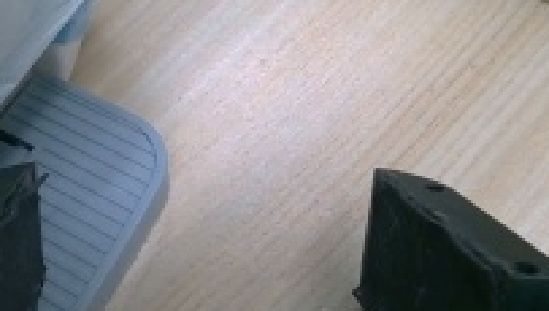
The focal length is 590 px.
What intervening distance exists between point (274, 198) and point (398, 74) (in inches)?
1.68

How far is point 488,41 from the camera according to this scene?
0.15 m

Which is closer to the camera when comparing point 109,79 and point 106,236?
point 106,236

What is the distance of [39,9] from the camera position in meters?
0.09

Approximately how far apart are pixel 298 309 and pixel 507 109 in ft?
0.21

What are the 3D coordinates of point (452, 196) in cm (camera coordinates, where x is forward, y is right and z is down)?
(8.8, 2.4, 0.6)

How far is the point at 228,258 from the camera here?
11.7 centimetres

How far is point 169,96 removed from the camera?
137 mm

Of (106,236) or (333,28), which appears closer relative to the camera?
(106,236)

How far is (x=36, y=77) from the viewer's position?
123 mm

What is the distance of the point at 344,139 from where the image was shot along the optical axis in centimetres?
13.2

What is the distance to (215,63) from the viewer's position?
14.3 cm

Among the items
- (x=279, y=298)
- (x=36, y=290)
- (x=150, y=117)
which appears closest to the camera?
(x=36, y=290)

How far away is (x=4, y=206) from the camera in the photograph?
7.6 centimetres

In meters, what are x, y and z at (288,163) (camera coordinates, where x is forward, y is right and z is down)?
(0.129, 0.002, 0.002)

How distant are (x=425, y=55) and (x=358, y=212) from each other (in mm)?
44

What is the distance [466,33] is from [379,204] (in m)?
0.07

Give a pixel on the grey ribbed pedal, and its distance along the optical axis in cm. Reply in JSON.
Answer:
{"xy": [90, 185], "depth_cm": 11.2}
